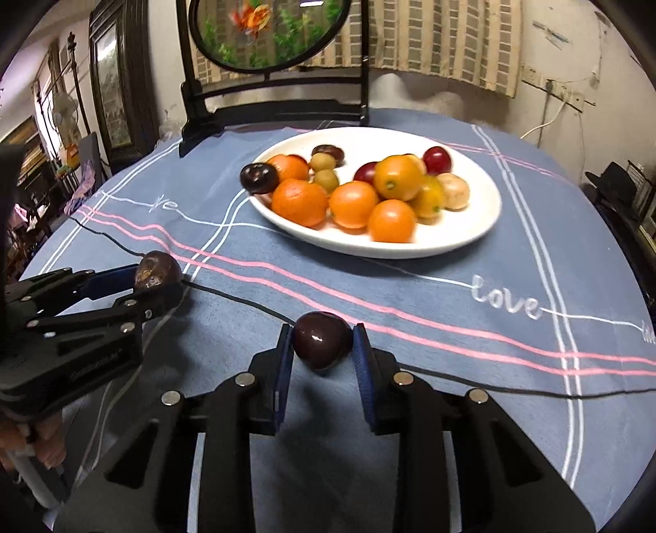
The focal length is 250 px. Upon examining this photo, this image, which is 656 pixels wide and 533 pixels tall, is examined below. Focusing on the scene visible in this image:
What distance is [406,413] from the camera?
63mm

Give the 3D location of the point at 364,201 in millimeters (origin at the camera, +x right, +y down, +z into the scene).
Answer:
(29, -49, 179)

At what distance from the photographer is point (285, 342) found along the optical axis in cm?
10.5

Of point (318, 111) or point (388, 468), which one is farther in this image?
point (318, 111)

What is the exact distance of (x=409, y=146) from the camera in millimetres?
293

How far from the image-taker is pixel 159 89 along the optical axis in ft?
3.211

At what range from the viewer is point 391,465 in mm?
94

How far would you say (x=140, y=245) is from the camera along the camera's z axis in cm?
20.8

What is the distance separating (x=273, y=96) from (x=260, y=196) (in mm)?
1055

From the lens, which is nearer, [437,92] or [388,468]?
[388,468]

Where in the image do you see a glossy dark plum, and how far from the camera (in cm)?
(323, 339), 10.9 cm

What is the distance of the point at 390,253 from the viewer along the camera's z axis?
0.503 feet

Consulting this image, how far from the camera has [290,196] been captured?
7.17 inches

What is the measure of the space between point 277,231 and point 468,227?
0.542 feet

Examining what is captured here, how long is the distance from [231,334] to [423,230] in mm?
171

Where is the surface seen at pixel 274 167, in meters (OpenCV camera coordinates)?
(-0.040, -0.079, 0.185)

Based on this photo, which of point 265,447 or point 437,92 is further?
point 437,92

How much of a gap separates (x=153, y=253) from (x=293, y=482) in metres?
0.177
